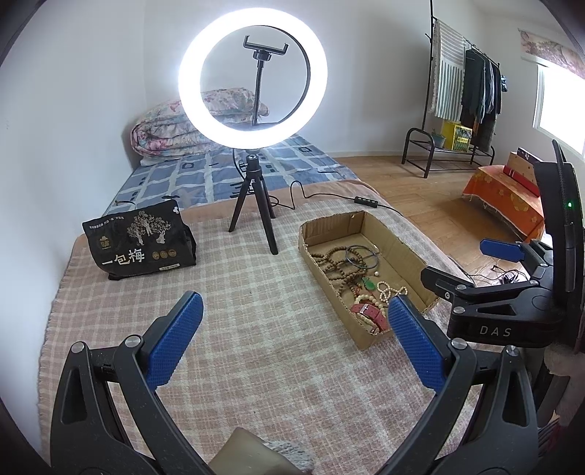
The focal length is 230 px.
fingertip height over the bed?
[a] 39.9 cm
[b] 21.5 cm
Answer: b
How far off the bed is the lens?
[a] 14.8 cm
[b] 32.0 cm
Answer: b
